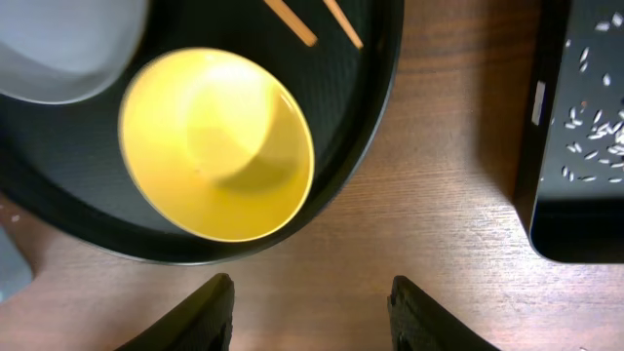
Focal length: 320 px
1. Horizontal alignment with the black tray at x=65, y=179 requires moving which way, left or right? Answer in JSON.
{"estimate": "left"}
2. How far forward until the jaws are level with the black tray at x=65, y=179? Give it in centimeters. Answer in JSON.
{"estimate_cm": 17.5}
